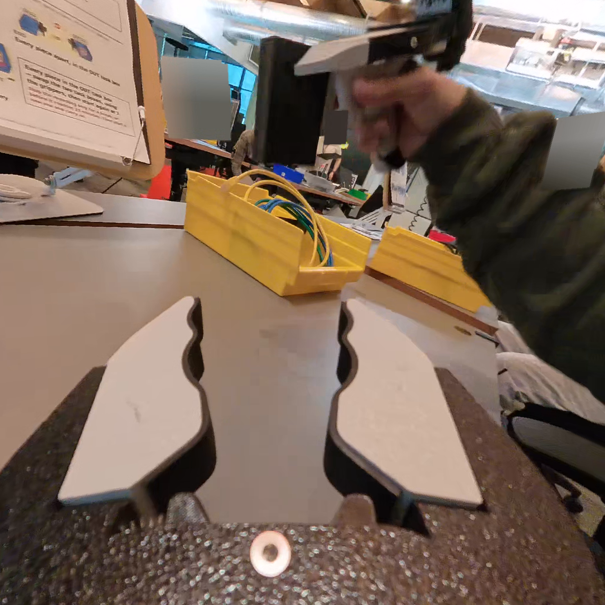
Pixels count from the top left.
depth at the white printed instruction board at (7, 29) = 34.1 cm
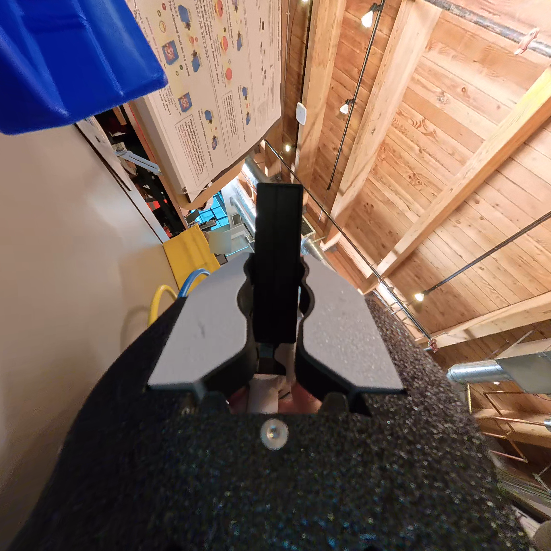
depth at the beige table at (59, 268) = 14.1 cm
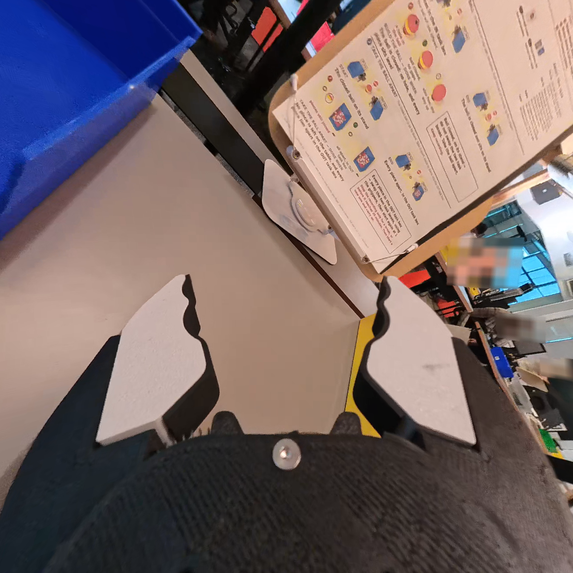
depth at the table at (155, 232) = 25.1 cm
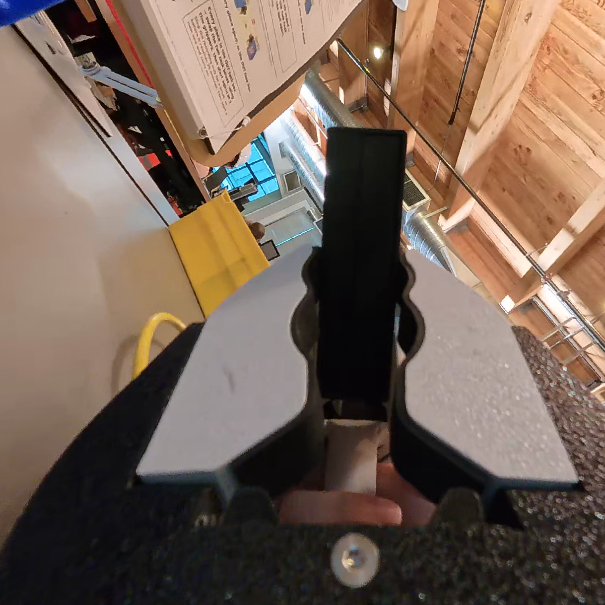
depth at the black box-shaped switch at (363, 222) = 11.5 cm
